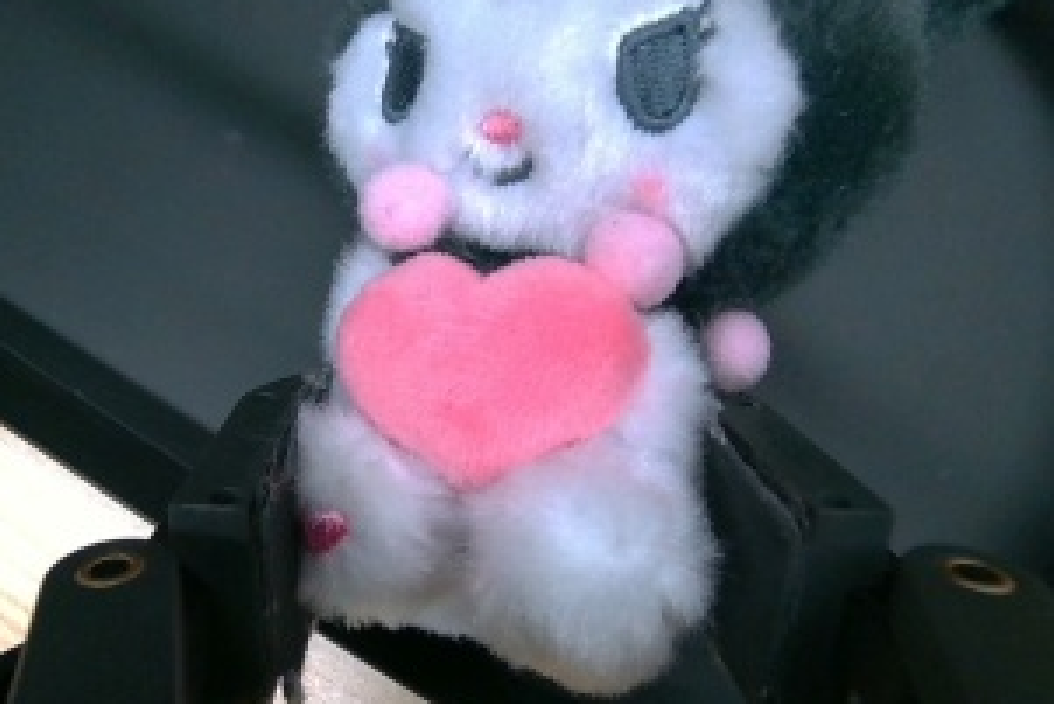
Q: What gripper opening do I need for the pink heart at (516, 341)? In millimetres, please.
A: ~30 millimetres
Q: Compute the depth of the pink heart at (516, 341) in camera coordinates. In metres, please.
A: ~0.076 metres
